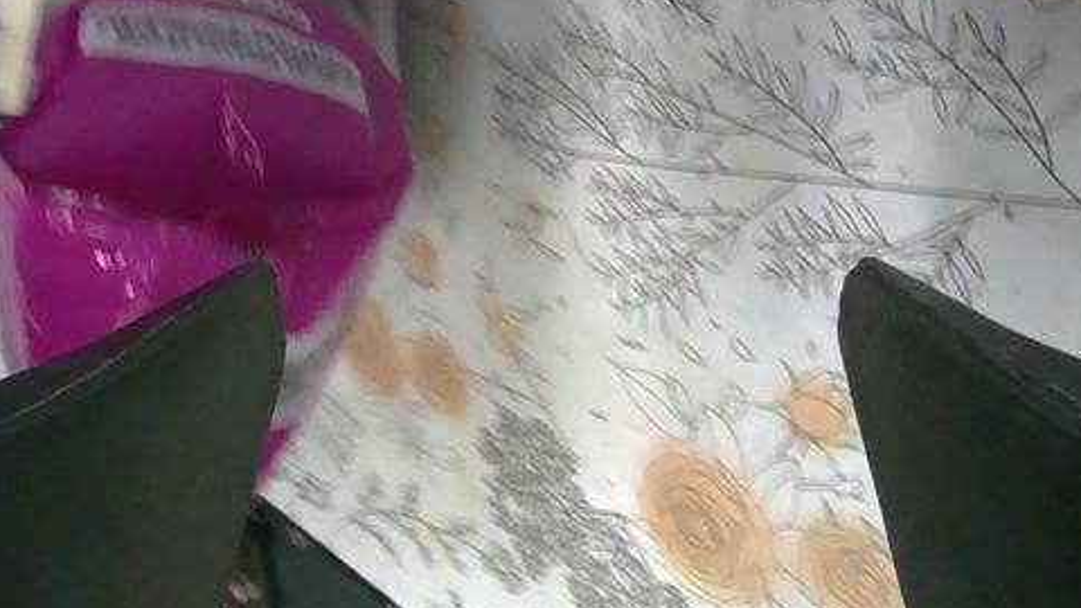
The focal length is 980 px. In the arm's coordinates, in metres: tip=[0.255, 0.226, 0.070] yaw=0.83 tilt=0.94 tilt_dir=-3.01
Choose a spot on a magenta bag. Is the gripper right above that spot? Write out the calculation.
Magenta bag: at (201, 152)
Where the gripper would land: (803, 178)
Error right in the picture ≈ -0.083 m
Error up in the picture ≈ 0.007 m
Picture right, in the arm's axes = (cos(yaw), sin(yaw)) = (cos(0.83), sin(0.83)) = (0.675, 0.738)
Picture up, in the arm's axes = (-sin(yaw), cos(yaw)) = (-0.738, 0.675)
Move = error right × picture right + error up × picture up = -0.083 × (0.675, 0.738) + 0.007 × (-0.738, 0.675) = (-0.061, -0.057) m
New position = tip + move = (0.255, 0.226) + (-0.061, -0.057) = (0.194, 0.169) m
Distance to move = √((-0.061)² + (-0.057)²) = 0.083 m
Lined up (within 0.02 m)? 0.083 ≥ 0.02, so no
